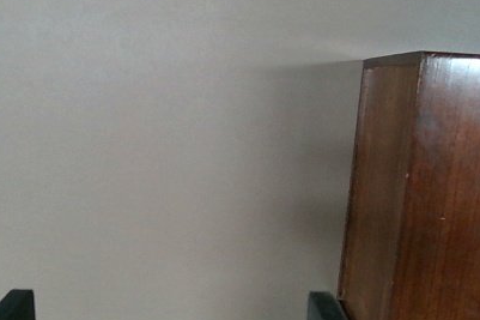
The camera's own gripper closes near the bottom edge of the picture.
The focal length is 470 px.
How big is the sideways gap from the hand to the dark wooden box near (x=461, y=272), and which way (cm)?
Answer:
25.6 centimeters to the right
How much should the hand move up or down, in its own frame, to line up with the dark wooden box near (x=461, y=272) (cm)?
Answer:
8.6 centimeters down
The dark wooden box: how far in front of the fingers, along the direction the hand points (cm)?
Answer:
26.4 centimeters
